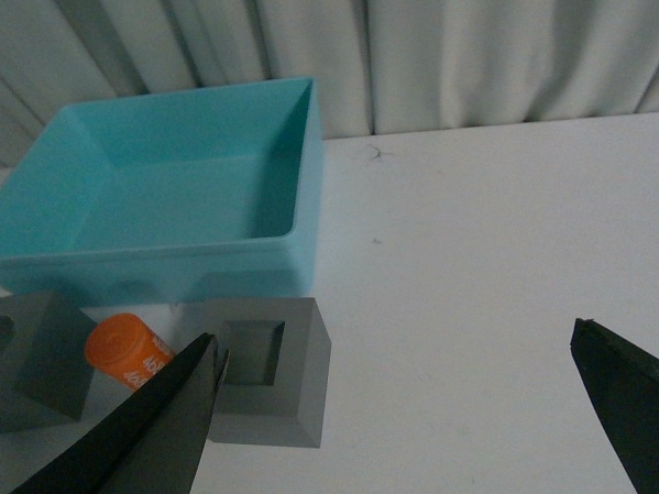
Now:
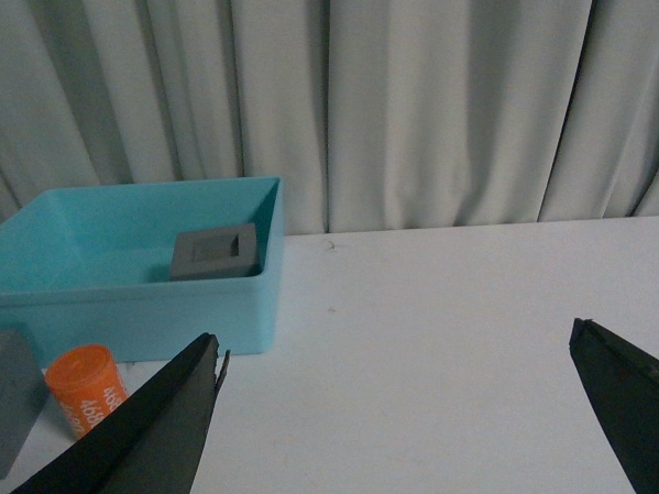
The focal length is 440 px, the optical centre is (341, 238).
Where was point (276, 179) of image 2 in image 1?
[309, 81]
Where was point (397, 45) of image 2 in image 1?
out of view
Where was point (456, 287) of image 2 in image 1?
[520, 211]
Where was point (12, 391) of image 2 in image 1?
[65, 347]
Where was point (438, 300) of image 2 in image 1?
[498, 229]
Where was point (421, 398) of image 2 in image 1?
[469, 355]
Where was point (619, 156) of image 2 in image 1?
out of view
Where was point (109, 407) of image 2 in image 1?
[152, 372]
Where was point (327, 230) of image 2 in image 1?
[372, 131]
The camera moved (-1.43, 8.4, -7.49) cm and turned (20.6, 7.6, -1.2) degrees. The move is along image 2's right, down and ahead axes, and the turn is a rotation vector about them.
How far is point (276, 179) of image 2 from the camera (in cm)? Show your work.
Match in image 1: (309, 81)
Lens distortion: small
Corrected for the turn = (309, 81) rotated by (-20.6, -7.6, 1.2) degrees = (254, 243)
Shift in y = 243 − 179 = 64 px
Pixels from centre = 243 − 238 = 5 px
Depth = (focal length × move down − pixels from centre × move ahead) ÷ shift = (440 × 8.4 − 5 × (-7.49)) ÷ 64 = (3696 − (-37.45)) ÷ 64 = 3733.45 ÷ 64 = 58.3 cm
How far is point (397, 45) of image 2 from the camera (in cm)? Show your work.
Match in image 1: out of view, so can't triangulate
Estimated depth ≈ 50.6 cm
